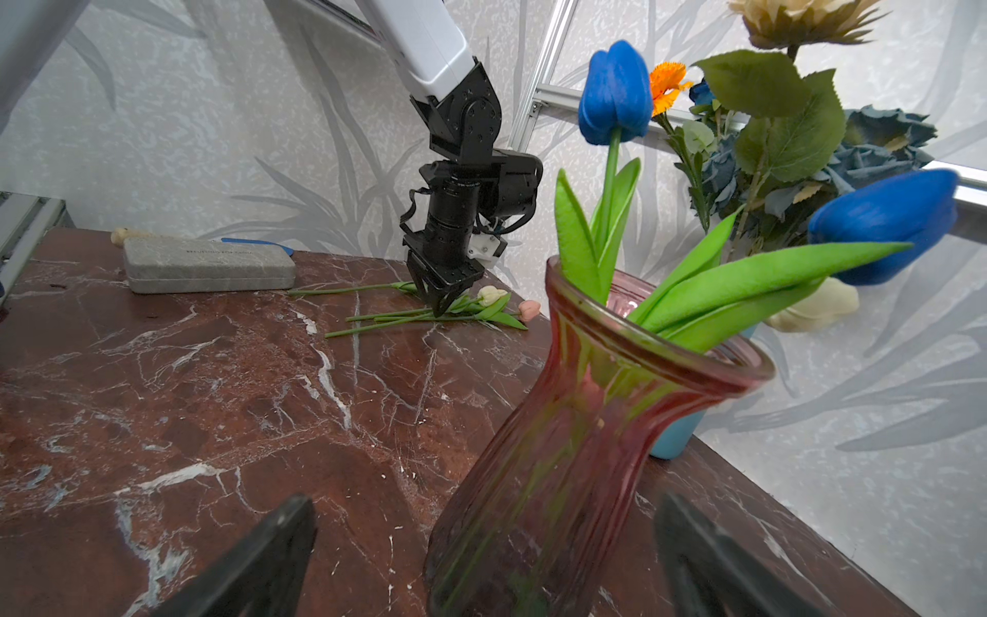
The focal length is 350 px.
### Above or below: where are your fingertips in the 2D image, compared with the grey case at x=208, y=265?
Below

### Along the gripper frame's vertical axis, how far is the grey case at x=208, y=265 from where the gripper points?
Down 4.8 centimetres

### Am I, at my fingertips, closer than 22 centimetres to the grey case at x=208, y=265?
No

